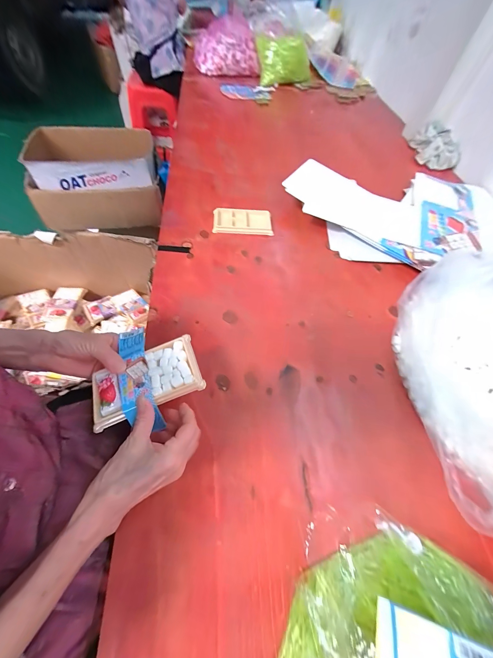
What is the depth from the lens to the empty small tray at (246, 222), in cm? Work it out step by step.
Opposite edges: (212, 221), (271, 224)
True size across the line of sight: about 13.9 cm
Size in the image = sqrt((271 - 212)^2 + (224 - 221)^2) = 59 px
Focal length: about 250 px
Distance = focal length * true size / size in the image = 250 * 13.9 / 59 = 58.9 cm
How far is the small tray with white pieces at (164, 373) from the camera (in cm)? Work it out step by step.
Opposite edges: (93, 405), (197, 362)
True size across the line of sight: about 14.2 cm
Size in the image = sqrt((197 - 93)^2 + (405 - 362)^2) = 113 px
Distance = focal length * true size / size in the image = 250 * 14.2 / 113 = 31.4 cm
